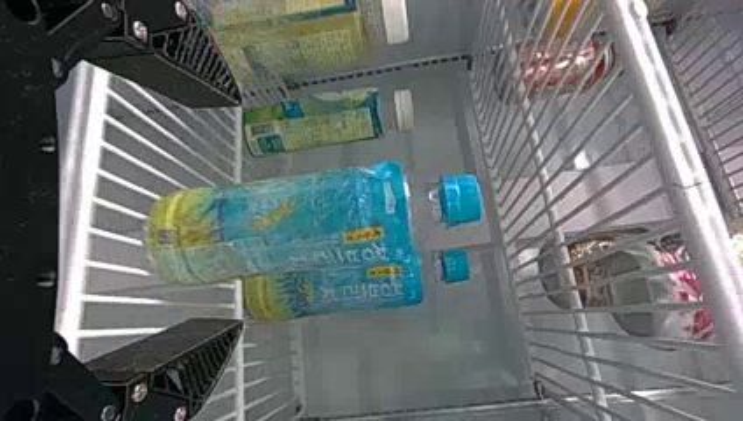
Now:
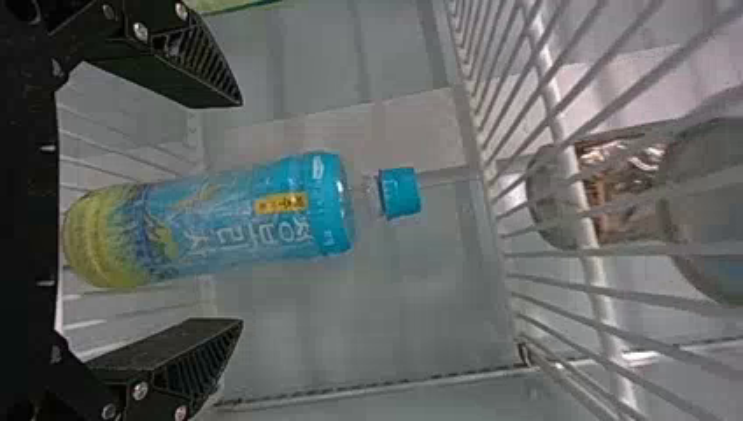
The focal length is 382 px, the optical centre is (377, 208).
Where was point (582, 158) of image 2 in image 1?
[572, 252]
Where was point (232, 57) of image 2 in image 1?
[315, 153]
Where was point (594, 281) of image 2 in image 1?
[581, 329]
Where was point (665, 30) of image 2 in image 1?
[638, 148]
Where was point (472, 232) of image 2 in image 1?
[496, 294]
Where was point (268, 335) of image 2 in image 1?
[337, 370]
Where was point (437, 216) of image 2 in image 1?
[469, 281]
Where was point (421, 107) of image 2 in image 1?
hidden
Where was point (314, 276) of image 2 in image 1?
[374, 324]
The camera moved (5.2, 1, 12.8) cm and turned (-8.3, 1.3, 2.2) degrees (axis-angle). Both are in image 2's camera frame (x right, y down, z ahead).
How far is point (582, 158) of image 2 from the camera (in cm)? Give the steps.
In image 1: (572, 252)
Lens distortion: small
With the camera's turn undone = (572, 252) rotated by (8.3, -1.3, -2.2) degrees = (561, 189)
Parallax in y = 189 - 158 = 31 px
Pixels from centre = 189 - 208 = -19 px
Depth = (focal length * move down - pixels from centre * move ahead) / parallax = (382 * 1 - (-19) * 12.8) / 31 = (382 - (-243.2)) / 31 = 625.2 / 31 = 20.2 cm
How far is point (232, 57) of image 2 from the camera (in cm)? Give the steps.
In image 1: (315, 153)
Lens distortion: small
With the camera's turn undone = (315, 153) rotated by (8.3, -1.3, -2.2) degrees = (301, 97)
Parallax in x = 301 - 232 = 69 px
Pixels from centre = 301 - 377 = -76 px
Depth = (focal length * move right - pixels from centre * move ahead) / parallax = (382 * 5.2 - (-76) * 12.8) / 69 = (1986.4 - (-972.8)) / 69 = 2959.2 / 69 = 42.9 cm
